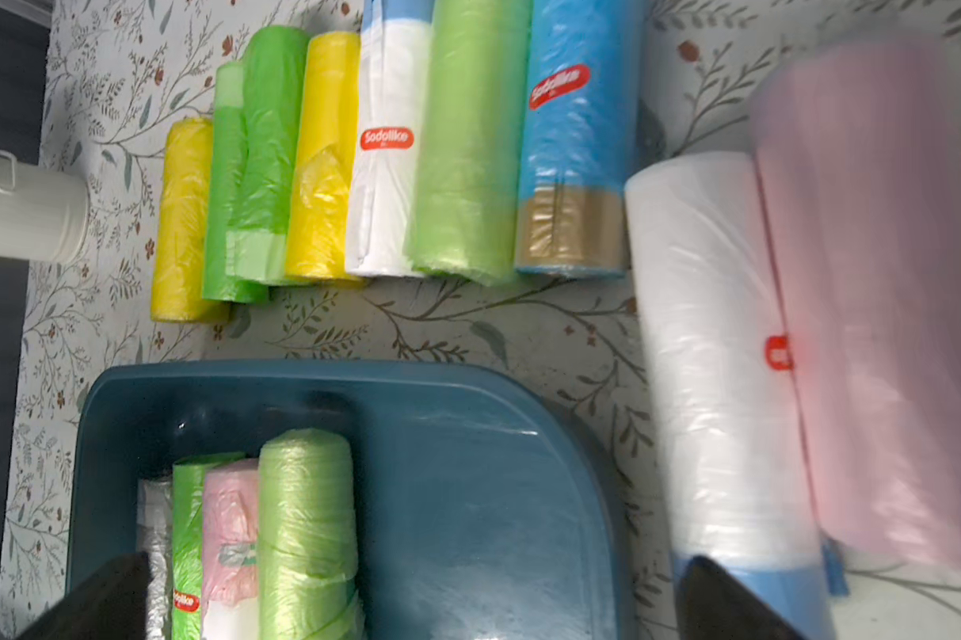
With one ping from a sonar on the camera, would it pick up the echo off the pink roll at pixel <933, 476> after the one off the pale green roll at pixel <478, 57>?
No

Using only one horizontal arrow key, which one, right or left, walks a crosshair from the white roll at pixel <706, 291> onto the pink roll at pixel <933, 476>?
Right

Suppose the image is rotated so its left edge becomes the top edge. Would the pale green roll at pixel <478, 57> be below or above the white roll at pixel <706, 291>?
Above

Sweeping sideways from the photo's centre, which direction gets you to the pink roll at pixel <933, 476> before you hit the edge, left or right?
Right

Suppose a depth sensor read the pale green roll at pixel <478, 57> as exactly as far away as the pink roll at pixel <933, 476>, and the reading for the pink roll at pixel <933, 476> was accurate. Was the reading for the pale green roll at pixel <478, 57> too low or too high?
Too low

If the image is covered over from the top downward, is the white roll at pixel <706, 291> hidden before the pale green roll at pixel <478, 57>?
No

